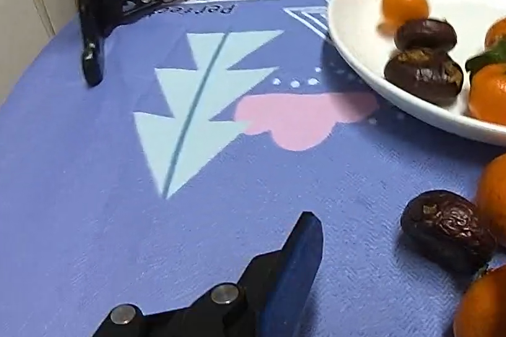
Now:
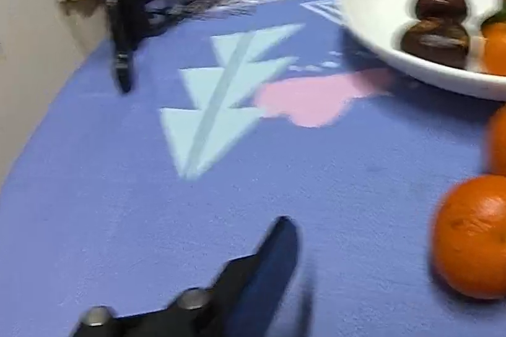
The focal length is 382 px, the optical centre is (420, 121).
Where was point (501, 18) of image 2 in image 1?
[492, 60]
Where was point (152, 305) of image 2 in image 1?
hidden
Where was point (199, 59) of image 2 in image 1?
[175, 59]
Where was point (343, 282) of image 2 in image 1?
[335, 317]
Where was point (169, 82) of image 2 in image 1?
[142, 82]
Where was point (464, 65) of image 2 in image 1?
[454, 104]
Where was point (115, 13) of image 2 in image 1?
out of view
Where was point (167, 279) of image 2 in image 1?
[149, 304]
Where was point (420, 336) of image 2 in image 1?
out of view
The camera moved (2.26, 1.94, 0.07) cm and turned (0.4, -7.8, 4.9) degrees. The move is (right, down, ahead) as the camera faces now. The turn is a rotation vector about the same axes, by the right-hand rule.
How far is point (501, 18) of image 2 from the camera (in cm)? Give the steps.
In image 1: (492, 60)
Lens distortion: small
Corrected for the turn = (492, 60) rotated by (-0.4, 7.8, -4.9) degrees = (542, 52)
Parallax in x = 542 - 501 = 41 px
Pixels from centre = 542 - 420 = 122 px
Depth = (focal length × move right - pixels from centre × move ahead) / parallax = (382 × 2.26 - 122 × 0.07) / 41 = (863.32 - 8.54) / 41 = 854.78 / 41 = 20.8 cm
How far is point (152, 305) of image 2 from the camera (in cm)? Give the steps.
In image 1: hidden, so can't triangulate
Depth ≈ 13.2 cm
